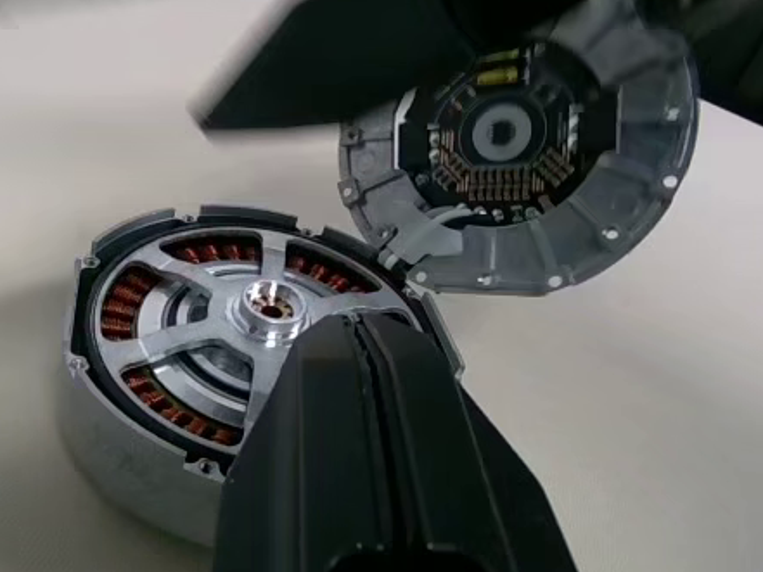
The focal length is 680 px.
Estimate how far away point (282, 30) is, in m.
0.122
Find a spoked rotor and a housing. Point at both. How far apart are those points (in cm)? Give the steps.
Spoked rotor: at (246, 317), depth: about 14.3 cm
Housing: at (196, 384), depth: about 13.4 cm
Offset across the image: about 1.6 cm
Depth offset = 14.3 - 13.4 = 0.9 cm
Total distance = sqrt(offset across the image^2 + depth offset^2) = sqrt(1.6^2 + 0.9^2) = 1.8 cm
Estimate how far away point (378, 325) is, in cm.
8.9
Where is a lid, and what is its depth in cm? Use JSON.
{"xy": [521, 151], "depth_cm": 15.0}
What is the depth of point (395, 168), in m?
0.161
